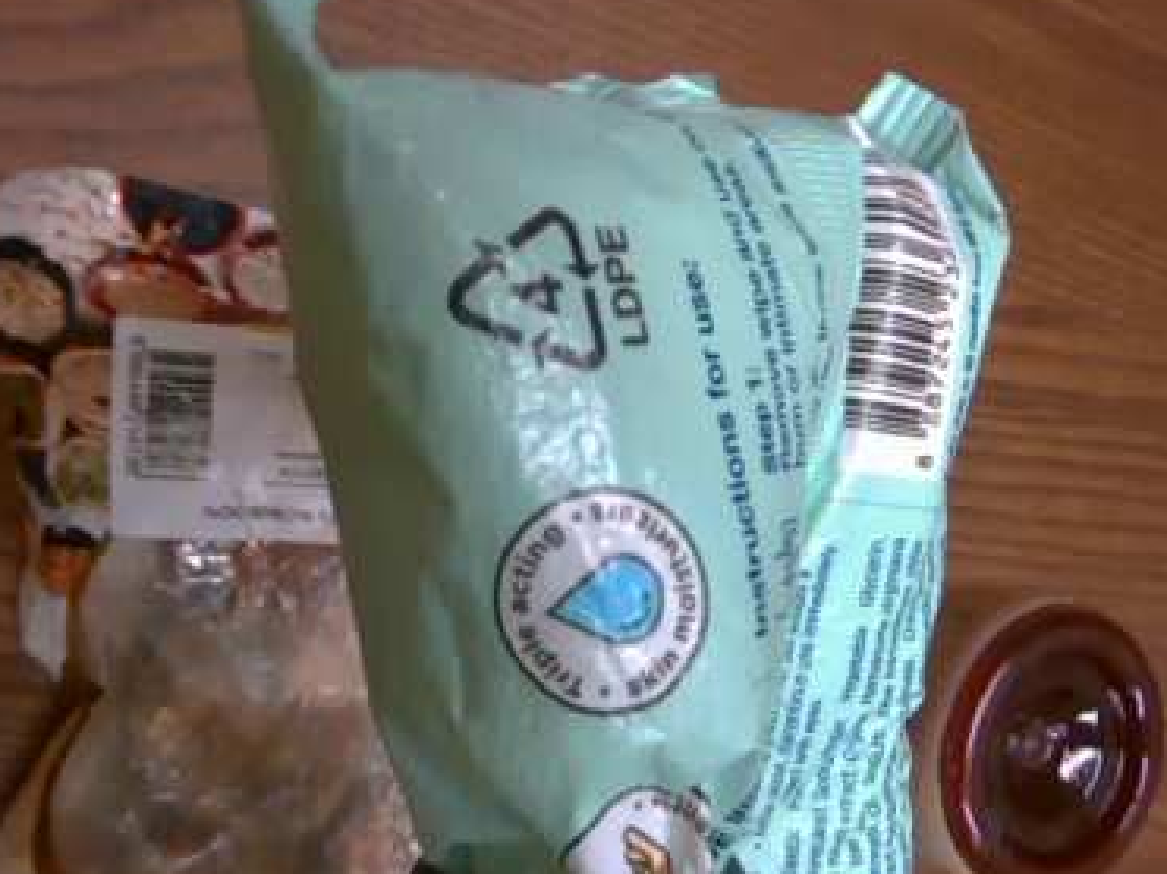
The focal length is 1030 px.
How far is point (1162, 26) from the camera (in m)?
0.340
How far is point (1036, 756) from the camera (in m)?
0.215
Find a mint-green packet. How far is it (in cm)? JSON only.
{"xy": [643, 284], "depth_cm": 7.0}
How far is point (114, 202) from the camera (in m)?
0.189
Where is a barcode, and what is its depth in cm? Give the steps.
Pixel: (907, 293)
Edges: (893, 473), (918, 172)
Apparent span = √((918 − 893)² + (473 − 172)²) = 302 px
Physical span ≈ 3.0 cm
Depth = focal length × physical span ÷ apparent span = 1030 × 3.0 ÷ 302 = 10.2 cm
